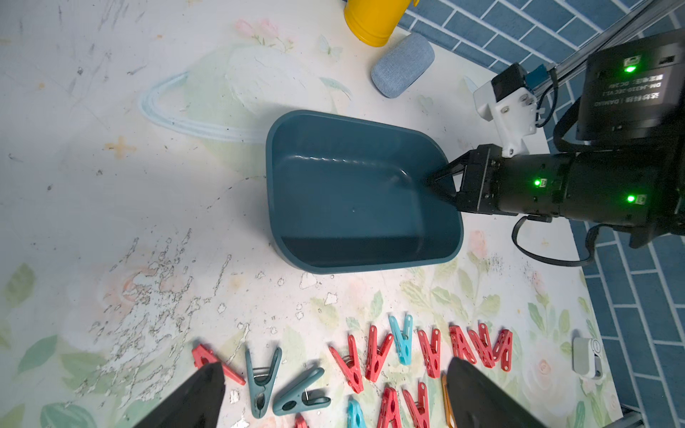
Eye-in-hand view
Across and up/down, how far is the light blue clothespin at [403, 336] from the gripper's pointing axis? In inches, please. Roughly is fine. 3 in right, then 7 in down
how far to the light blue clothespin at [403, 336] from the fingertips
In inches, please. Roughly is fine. roughly 10 in
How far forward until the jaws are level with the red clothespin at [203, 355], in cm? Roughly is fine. roughly 8 cm
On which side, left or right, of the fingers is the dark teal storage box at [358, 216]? right
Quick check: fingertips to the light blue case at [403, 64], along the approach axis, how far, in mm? roughly 396 mm
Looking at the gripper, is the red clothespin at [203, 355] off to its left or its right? left
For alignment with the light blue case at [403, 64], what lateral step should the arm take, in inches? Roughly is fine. 4 in right
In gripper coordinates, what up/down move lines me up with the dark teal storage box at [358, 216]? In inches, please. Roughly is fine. 2 in down
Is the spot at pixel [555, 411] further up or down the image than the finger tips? down
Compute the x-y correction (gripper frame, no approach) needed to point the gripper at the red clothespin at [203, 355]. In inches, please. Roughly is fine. 5 in left, then 4 in down
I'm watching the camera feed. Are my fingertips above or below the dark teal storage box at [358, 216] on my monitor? below
